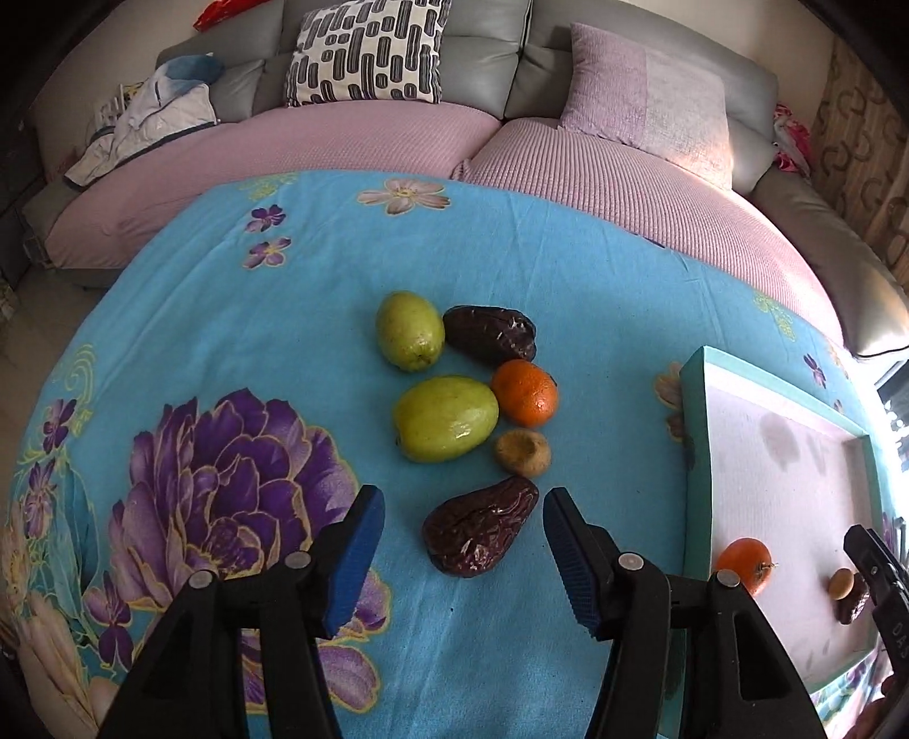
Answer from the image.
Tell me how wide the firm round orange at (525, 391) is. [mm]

Looks like 35 mm.

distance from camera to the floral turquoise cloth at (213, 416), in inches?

The camera is 6.3 in from the floral turquoise cloth at (213, 416).

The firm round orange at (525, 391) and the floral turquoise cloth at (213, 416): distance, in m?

My estimate is 0.171 m.

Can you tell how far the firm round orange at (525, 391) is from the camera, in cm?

Close to 16.2 cm.

